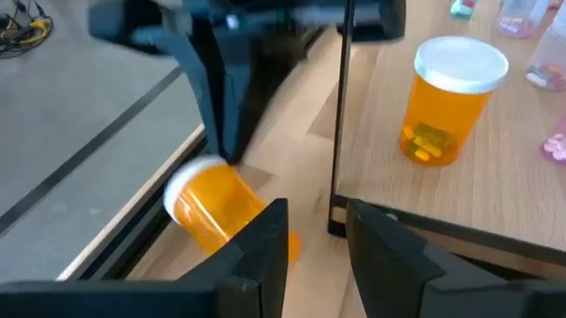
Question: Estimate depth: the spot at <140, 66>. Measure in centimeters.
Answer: 183.0 centimeters.

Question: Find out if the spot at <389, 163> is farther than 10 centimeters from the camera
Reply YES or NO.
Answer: YES.

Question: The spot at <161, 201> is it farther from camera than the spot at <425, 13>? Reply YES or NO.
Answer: NO.

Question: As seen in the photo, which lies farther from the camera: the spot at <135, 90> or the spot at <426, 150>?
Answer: The spot at <135, 90>.

